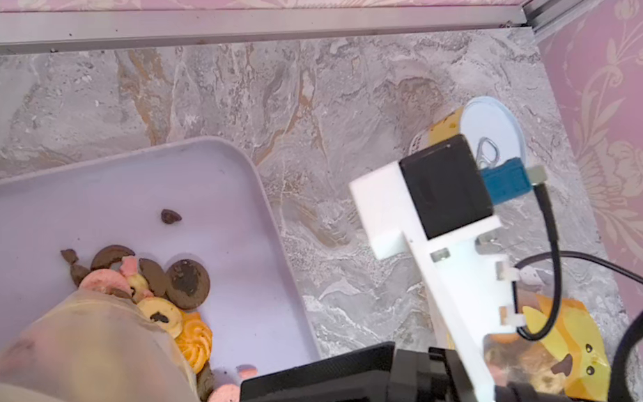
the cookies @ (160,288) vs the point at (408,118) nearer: The cookies @ (160,288)
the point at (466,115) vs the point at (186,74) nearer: The point at (186,74)
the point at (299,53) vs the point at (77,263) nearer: The point at (77,263)
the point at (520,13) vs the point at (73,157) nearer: The point at (73,157)
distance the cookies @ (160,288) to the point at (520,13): 55.0 centimetres
